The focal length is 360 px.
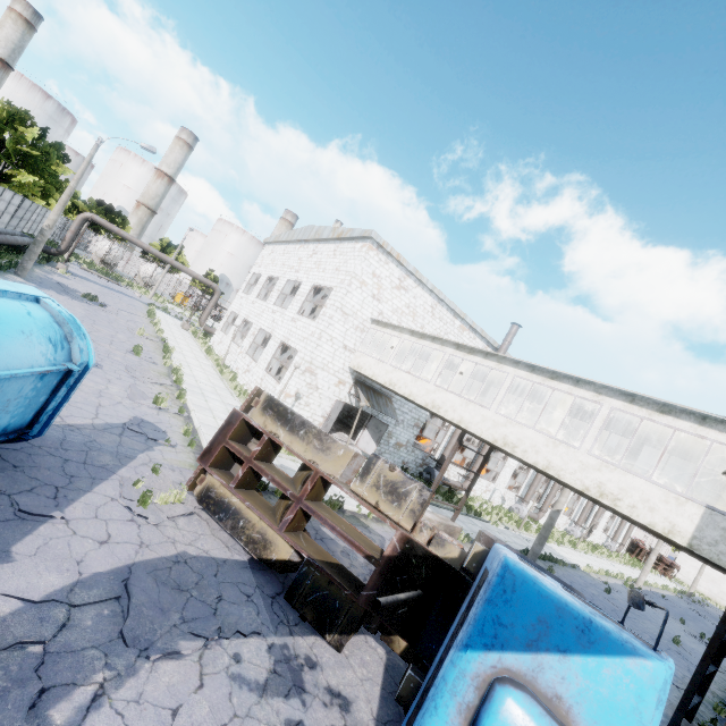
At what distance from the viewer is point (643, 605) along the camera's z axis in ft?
13.3

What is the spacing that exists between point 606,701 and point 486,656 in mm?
1116

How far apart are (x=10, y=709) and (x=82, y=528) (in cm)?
288

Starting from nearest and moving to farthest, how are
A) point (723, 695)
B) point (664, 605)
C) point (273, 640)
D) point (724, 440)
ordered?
point (273, 640)
point (724, 440)
point (723, 695)
point (664, 605)

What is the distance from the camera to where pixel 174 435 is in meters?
11.1

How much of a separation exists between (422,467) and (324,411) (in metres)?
9.84

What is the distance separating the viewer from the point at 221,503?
7785 mm

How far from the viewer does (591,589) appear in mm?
21234

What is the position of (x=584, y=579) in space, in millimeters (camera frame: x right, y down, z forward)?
(14052, 13692, 23000)

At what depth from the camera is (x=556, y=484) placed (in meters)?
35.7

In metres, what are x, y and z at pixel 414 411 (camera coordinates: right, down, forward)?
(3.46, 3.23, 24.34)

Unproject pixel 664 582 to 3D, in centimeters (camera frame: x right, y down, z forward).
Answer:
(3998, 2914, 4819)

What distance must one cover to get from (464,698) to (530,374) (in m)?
10.3

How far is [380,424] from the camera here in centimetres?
2228

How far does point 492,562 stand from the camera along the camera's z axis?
459 cm

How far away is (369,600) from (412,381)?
10895 mm

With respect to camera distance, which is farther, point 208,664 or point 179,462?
point 179,462

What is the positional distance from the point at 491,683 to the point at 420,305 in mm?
19832

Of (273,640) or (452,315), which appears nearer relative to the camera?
(273,640)

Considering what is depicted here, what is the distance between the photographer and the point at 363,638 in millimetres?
6895

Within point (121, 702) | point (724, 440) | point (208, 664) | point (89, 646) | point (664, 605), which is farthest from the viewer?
point (664, 605)

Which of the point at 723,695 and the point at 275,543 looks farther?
the point at 723,695

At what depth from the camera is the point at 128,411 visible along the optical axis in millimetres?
10969
